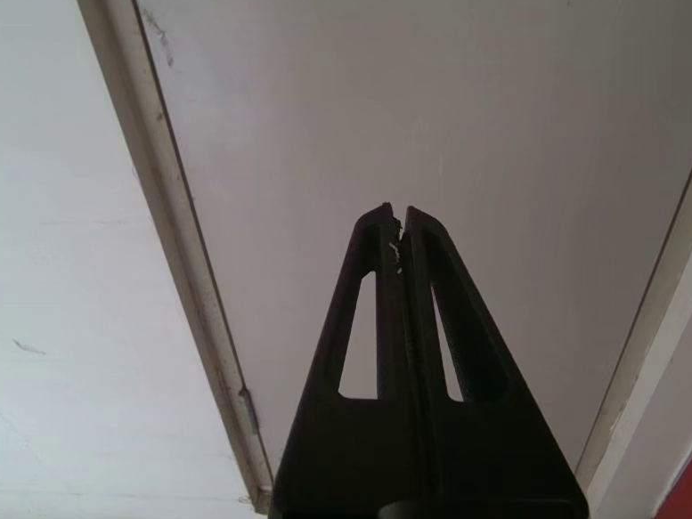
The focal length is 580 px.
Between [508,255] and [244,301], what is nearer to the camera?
[508,255]

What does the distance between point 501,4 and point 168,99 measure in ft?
0.996

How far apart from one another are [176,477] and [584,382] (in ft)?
2.151

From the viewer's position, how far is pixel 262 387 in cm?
82.5

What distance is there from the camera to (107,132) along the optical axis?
524 millimetres

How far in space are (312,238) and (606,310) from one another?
35.9 cm

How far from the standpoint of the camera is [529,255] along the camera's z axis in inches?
24.92

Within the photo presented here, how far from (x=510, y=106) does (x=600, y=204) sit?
0.498 feet

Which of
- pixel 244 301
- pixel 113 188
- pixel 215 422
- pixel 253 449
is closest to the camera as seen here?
pixel 113 188

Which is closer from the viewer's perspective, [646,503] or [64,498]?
[646,503]

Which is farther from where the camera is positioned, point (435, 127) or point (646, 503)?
point (646, 503)

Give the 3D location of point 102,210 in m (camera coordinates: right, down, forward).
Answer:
(-0.245, -0.050, 0.586)

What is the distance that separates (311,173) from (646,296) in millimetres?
413

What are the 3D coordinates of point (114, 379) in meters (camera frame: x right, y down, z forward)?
(-0.311, 0.162, 0.782)

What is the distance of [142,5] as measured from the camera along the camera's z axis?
477mm

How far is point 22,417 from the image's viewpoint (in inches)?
34.04

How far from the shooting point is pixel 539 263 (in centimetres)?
64.0

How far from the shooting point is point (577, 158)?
55.0 cm

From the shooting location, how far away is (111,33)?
1.617 ft

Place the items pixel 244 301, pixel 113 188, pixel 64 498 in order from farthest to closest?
1. pixel 64 498
2. pixel 244 301
3. pixel 113 188

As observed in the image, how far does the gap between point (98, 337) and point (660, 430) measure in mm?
747

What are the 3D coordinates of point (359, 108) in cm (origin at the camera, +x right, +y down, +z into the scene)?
(1.3, -13.9, 52.7)

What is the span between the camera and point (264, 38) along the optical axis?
0.489 m
